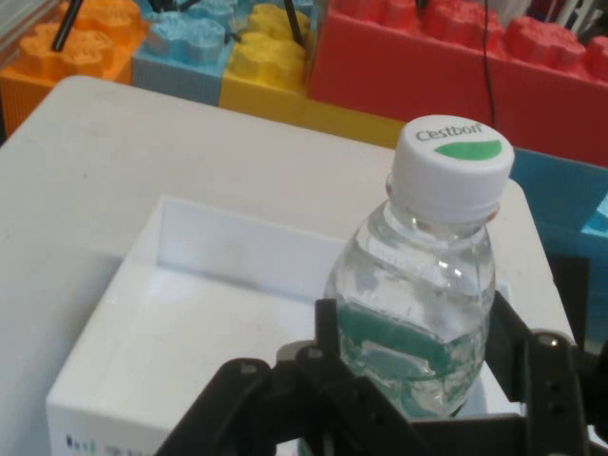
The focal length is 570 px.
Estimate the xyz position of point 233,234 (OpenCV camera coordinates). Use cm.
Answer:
(-6.0, 0.6, 47.7)

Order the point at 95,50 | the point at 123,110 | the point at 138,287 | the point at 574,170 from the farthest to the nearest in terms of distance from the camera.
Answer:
1. the point at 574,170
2. the point at 95,50
3. the point at 123,110
4. the point at 138,287

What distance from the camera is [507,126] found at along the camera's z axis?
1019 millimetres

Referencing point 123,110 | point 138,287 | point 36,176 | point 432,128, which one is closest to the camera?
point 432,128

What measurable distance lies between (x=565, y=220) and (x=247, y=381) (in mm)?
1153

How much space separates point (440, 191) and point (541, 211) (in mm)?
1074

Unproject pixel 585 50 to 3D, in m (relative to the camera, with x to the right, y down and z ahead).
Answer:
(0.490, -0.308, 1.013)

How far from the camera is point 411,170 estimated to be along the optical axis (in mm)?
153

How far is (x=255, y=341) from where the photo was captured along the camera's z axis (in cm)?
47.2

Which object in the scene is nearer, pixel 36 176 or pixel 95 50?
pixel 36 176

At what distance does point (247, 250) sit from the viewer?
0.49 metres

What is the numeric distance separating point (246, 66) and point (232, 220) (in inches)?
23.17

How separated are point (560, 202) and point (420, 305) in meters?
1.06

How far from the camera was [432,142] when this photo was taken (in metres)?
0.15

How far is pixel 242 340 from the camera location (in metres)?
0.47

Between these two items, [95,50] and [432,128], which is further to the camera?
[95,50]

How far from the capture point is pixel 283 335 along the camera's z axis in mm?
483

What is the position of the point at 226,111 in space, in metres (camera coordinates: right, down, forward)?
(-0.099, -0.147, 0.730)

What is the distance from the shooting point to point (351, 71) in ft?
3.16

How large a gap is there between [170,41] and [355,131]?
1.154ft

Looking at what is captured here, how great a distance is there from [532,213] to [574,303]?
210 mm

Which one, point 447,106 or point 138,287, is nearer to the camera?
point 138,287

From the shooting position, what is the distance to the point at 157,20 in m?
1.01
